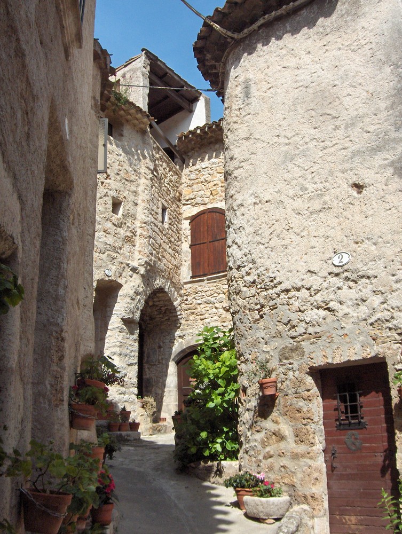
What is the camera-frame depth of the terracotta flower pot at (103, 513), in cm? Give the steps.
Edges: (103, 504), (103, 526)
Actual span parallel to the image plane: about 17.7 cm
Span in the image = 526 - 504 = 22 px
Focal length: about 530 px
Depth = focal length * actual span / span in the image = 530 * 17.7 / 22 = 426.4 cm
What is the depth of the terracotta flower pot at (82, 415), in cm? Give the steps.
Edges: (84, 403), (84, 430)
Actual span parallel to the image plane: about 20.2 cm
Span in the image = 430 - 403 = 27 px
Depth = focal length * actual span / span in the image = 530 * 20.2 / 27 = 396.5 cm
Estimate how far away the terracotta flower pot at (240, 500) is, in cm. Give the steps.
Edges: (244, 488), (244, 512)
Actual span parallel to the image plane: about 25.9 cm
Span in the image = 512 - 488 = 24 px
Depth = focal length * actual span / span in the image = 530 * 25.9 / 24 = 572.0 cm
